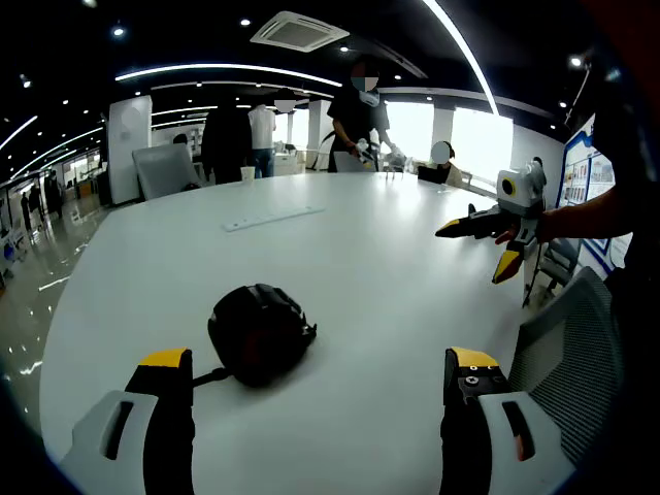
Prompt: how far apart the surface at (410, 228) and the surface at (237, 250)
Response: approximately 0.458 meters

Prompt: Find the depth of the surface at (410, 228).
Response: approximately 0.584 meters

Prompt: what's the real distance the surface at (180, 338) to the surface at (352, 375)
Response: approximately 0.204 meters

